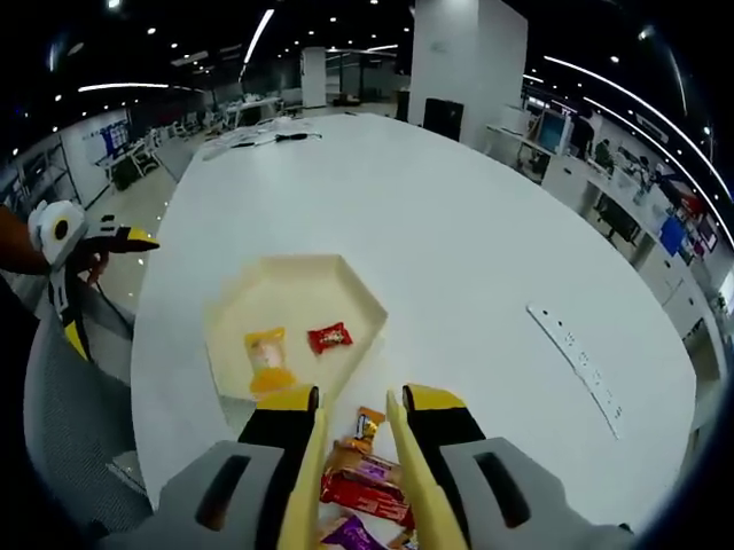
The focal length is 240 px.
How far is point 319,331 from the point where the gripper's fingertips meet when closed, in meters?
0.144

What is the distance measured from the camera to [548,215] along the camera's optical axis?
52.0 cm

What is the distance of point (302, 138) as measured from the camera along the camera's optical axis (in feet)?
2.902

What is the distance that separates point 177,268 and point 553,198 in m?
1.076

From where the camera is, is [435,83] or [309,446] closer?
[309,446]

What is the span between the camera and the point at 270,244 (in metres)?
0.391

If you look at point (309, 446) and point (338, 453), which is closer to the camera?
point (309, 446)

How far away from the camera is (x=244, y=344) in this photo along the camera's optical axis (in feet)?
0.846

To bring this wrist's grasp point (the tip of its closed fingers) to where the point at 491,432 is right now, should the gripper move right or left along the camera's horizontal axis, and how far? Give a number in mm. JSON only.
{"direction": "right", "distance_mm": 126}

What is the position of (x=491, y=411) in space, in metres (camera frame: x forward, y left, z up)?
(0.209, -0.142, -0.144)

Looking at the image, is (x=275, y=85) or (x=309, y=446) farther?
(x=275, y=85)

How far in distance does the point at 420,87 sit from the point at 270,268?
123.85 inches

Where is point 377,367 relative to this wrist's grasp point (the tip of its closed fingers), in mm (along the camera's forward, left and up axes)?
(124, -6, -39)

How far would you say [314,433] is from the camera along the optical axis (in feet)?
0.223

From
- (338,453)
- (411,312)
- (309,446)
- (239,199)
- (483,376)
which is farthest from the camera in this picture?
(239,199)

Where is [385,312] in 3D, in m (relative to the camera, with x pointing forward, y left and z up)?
(0.259, -0.026, -0.034)

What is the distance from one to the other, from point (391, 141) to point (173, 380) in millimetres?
1003

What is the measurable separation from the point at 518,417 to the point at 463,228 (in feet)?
1.149

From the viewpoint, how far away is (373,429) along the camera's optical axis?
0.198m

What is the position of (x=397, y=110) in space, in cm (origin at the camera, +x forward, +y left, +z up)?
(283.9, -50.8, 245.7)

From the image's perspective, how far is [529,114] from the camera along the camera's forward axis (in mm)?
1511

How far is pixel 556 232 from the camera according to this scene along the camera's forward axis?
466 millimetres

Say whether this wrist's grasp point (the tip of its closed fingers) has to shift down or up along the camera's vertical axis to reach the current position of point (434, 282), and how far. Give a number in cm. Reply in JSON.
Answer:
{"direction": "up", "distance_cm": 5.3}

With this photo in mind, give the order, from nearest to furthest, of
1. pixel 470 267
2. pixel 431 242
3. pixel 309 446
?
pixel 309 446 < pixel 470 267 < pixel 431 242

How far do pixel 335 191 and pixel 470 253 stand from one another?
1.052ft

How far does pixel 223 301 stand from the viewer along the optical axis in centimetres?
27.4

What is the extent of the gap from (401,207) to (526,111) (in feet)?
7.759
